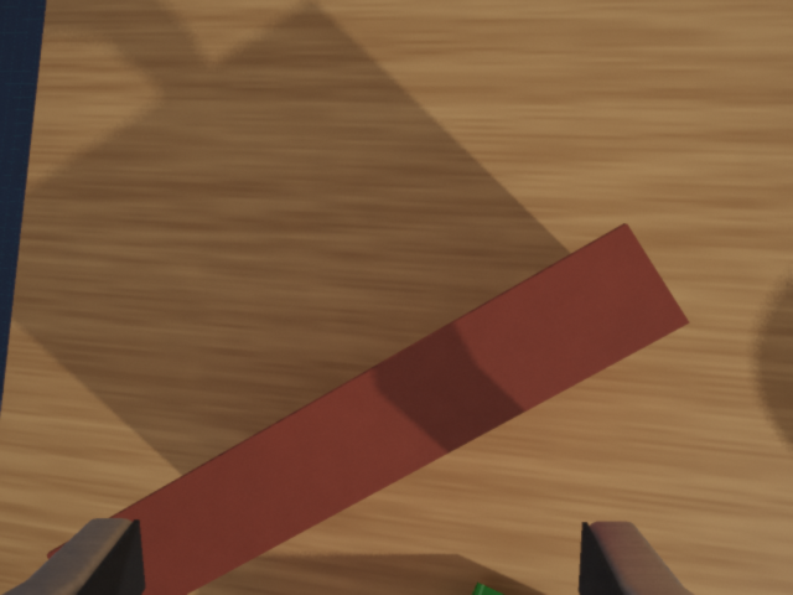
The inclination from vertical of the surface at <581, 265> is 90°.
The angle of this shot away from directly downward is 12°.
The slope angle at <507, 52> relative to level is 0°.
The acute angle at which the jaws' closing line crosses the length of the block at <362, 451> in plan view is 29°.
